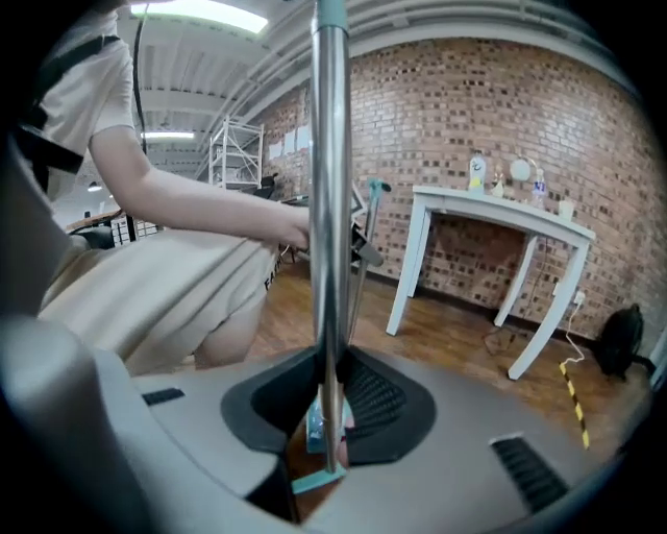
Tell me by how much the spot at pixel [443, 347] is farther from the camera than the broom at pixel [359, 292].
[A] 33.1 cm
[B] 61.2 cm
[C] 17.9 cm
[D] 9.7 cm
A

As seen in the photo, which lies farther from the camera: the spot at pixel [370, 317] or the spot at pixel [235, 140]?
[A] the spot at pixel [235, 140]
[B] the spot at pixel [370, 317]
A

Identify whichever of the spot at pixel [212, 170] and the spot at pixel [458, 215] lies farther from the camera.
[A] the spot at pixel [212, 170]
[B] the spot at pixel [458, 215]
A

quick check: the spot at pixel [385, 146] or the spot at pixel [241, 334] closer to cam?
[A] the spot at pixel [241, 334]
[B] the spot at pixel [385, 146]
A

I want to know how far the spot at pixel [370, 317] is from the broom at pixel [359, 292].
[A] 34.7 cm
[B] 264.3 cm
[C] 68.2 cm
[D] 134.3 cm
C

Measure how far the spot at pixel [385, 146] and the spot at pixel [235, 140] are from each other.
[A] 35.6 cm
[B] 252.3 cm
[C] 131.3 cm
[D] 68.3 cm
B

